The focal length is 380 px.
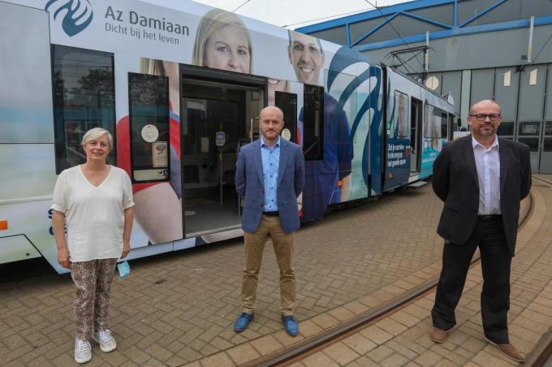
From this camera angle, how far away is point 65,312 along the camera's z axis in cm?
349

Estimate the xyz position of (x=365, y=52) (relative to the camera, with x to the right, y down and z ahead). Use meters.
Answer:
(5.14, -7.51, 22.02)

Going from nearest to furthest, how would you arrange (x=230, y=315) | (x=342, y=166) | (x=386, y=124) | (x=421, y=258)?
1. (x=230, y=315)
2. (x=421, y=258)
3. (x=342, y=166)
4. (x=386, y=124)

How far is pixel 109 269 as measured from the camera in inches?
111

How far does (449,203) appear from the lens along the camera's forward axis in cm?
298

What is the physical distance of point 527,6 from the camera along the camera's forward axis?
17.8 meters

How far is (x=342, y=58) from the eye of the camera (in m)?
6.86

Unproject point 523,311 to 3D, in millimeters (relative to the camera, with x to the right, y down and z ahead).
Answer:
(2334, 1204, 3619)

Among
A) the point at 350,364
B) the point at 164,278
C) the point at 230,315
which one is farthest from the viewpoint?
the point at 164,278

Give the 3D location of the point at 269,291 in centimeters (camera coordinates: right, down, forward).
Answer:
(-6, 113, 400)

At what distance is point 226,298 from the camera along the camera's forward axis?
12.5 ft

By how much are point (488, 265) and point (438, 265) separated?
2.01 m

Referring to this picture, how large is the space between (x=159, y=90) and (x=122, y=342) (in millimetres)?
2677

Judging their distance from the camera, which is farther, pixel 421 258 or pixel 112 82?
pixel 421 258

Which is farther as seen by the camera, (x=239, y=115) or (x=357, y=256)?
(x=239, y=115)

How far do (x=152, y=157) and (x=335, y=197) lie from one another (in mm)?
3640

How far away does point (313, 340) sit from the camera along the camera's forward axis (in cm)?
302

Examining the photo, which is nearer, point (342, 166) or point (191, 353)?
point (191, 353)

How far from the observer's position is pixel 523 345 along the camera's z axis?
119 inches

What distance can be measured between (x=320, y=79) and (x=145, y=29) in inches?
120

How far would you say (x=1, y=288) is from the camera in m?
3.98

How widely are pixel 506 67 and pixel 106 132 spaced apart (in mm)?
20087

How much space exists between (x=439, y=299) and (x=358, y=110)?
4.81 metres
